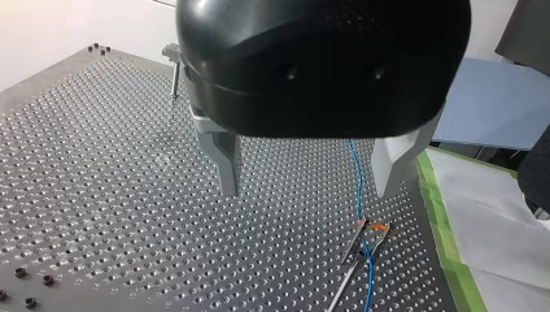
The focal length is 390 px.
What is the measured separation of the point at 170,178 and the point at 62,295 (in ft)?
0.798

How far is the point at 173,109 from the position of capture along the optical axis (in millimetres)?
804

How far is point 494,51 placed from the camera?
1.488 m

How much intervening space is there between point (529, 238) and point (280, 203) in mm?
525

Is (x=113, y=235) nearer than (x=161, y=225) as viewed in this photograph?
Yes

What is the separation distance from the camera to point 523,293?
0.619m

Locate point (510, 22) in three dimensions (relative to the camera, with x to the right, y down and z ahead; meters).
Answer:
(0.830, -0.522, 1.418)

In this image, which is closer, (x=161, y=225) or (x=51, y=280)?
(x=51, y=280)

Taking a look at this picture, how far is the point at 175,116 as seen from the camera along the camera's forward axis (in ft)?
2.579

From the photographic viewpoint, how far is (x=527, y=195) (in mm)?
949

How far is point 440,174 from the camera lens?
889mm

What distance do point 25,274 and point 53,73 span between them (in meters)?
0.516

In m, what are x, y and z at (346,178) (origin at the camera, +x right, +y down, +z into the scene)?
(0.130, 0.020, 0.761)

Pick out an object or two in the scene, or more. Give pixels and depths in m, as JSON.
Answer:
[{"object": "orange-tipped clip", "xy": [378, 226], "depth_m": 0.646}]

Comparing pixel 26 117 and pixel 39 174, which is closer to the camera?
pixel 39 174

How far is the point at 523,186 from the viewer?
0.963m

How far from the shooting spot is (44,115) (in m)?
0.670

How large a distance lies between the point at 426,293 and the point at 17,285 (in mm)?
505
